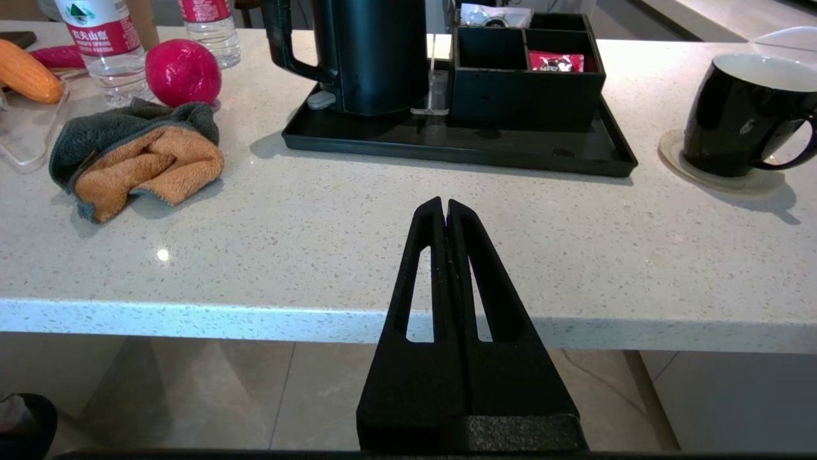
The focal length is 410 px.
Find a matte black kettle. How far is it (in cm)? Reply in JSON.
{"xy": [370, 72], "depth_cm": 44.7}
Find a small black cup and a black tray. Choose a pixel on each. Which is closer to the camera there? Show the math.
Small black cup: at (756, 99), depth ≈ 35.5 cm
Black tray: at (588, 151), depth ≈ 44.5 cm
Compare the depths: 35.5 < 44.5
Closer: small black cup
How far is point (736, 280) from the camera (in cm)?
31.5
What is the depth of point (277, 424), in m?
1.088
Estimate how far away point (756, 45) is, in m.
0.677
